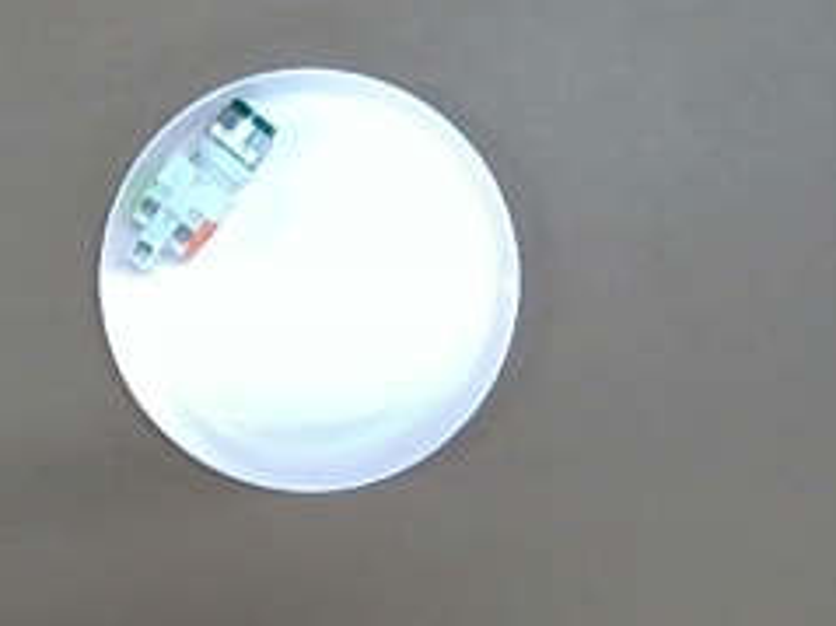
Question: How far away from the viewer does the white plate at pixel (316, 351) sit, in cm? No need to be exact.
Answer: 61 centimetres

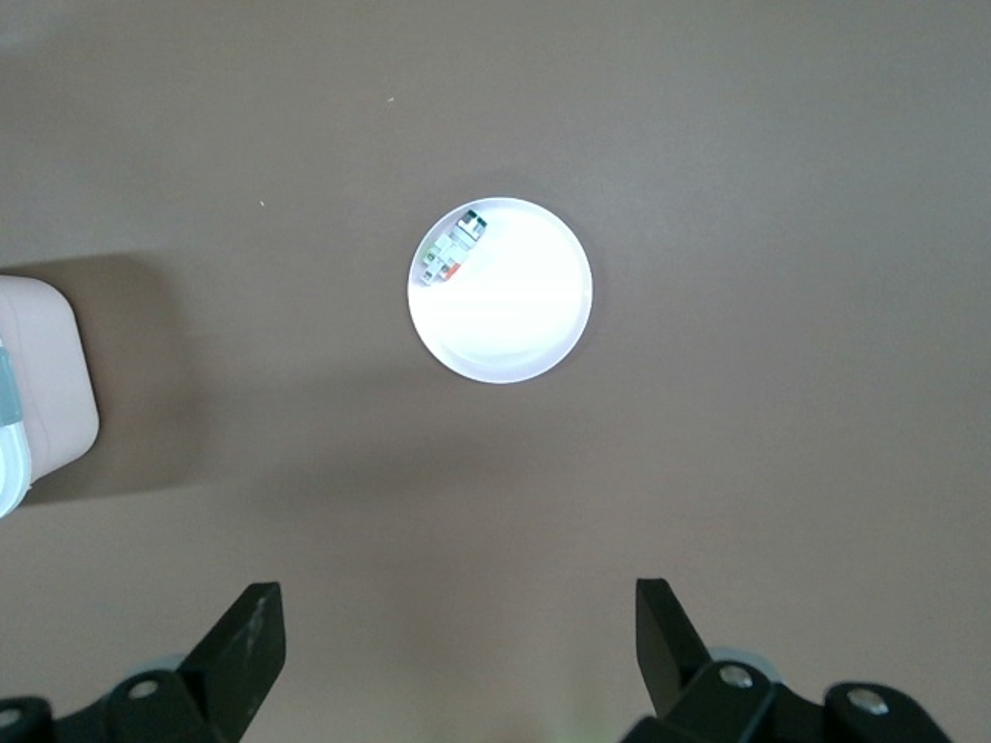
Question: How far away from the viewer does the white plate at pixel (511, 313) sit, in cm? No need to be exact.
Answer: 62 centimetres

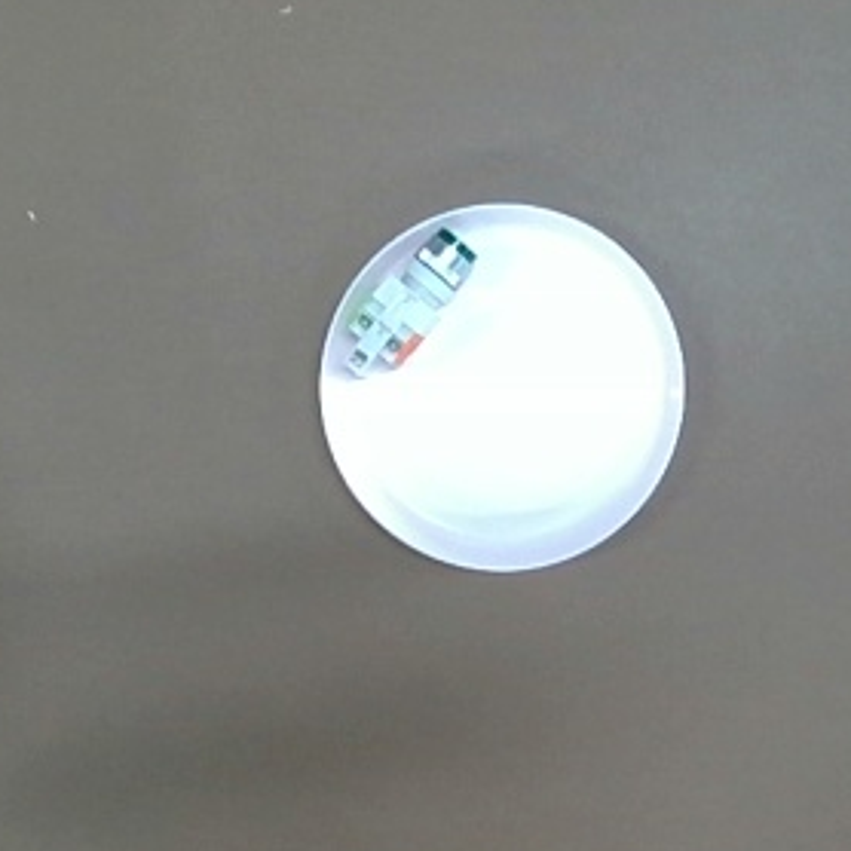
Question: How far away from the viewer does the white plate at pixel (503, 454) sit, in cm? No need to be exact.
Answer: 62 centimetres

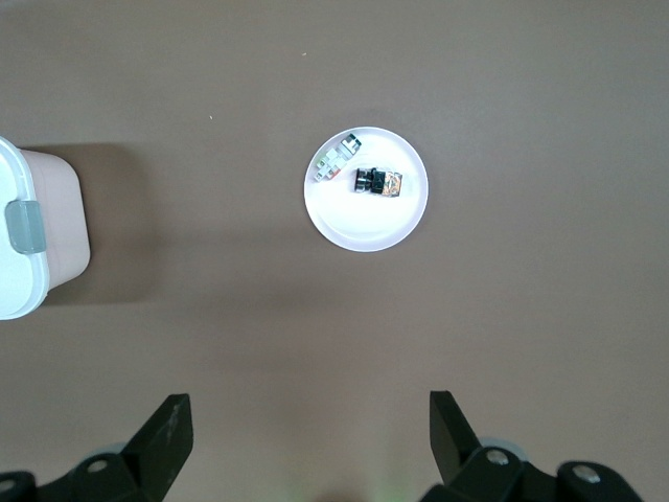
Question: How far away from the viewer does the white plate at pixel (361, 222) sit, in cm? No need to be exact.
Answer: 63 centimetres

